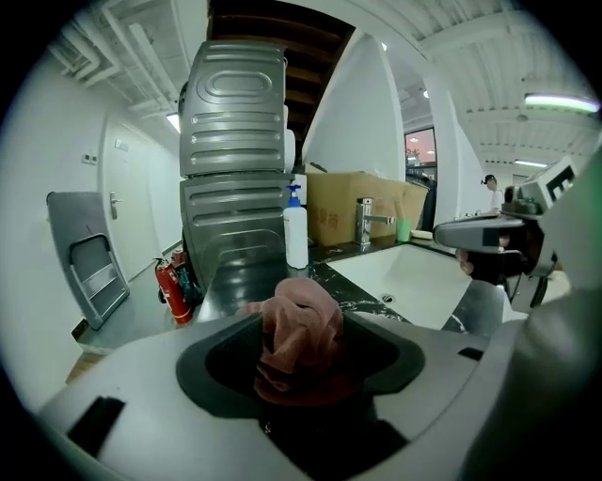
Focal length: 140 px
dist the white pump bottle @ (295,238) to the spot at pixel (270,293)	0.136 meters.
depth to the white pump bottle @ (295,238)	0.325 meters.
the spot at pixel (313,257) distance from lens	0.415 meters.
